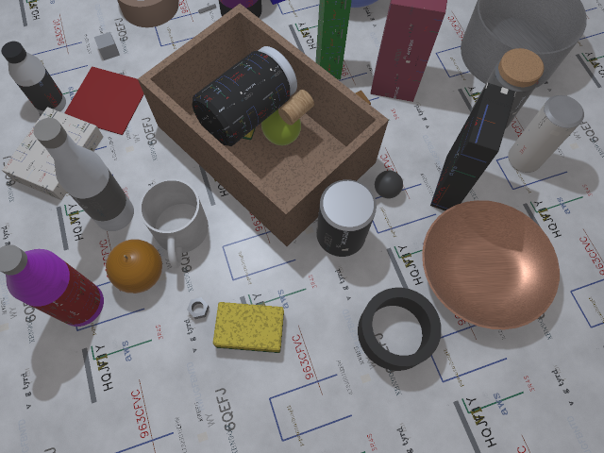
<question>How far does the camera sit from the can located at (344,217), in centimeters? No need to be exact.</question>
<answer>65</answer>
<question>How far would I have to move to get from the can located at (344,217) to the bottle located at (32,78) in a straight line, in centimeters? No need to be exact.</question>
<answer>52</answer>
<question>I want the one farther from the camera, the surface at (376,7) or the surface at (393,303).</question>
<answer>surface at (376,7)</answer>
